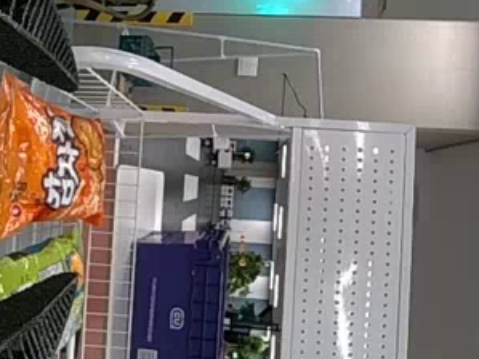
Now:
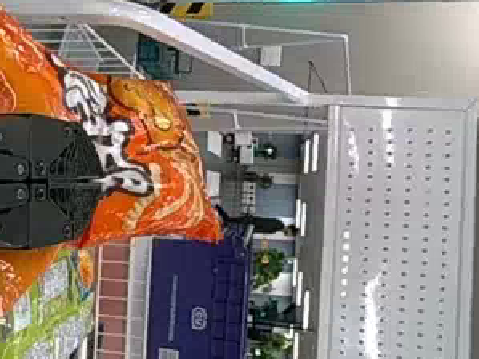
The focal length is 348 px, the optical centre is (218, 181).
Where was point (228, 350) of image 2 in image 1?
[205, 348]
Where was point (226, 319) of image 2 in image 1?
[203, 319]
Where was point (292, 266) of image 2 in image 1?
[269, 269]
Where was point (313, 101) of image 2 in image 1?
[279, 123]
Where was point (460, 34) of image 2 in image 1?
[422, 51]
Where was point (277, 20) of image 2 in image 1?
[254, 32]
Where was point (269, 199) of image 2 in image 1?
[248, 203]
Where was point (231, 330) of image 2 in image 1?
[208, 330]
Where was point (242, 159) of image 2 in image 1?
[220, 163]
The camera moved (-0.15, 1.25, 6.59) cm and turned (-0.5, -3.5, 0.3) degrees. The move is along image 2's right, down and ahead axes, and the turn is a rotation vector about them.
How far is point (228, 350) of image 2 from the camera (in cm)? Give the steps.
Match in image 1: (205, 348)
Lens distortion: small
With the camera's turn undone = (205, 348) rotated by (0.5, 3.5, -0.3) degrees = (227, 344)
Parallax in y = 344 - 350 = -6 px, too small to triangulate
Depth by eye ≈ 110.9 cm
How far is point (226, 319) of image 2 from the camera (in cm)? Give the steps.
Match in image 1: (203, 319)
Lens distortion: small
With the camera's turn undone = (203, 319) rotated by (0.5, 3.5, -0.3) degrees = (225, 315)
Parallax in y = 315 - 319 = -4 px, too small to triangulate
Depth by eye ≈ 110.9 cm
